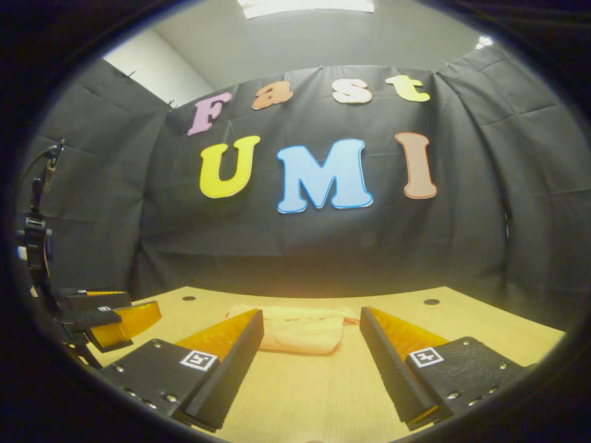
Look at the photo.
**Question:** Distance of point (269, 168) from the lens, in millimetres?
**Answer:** 763 mm.

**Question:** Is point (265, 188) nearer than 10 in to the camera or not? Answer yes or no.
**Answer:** No.

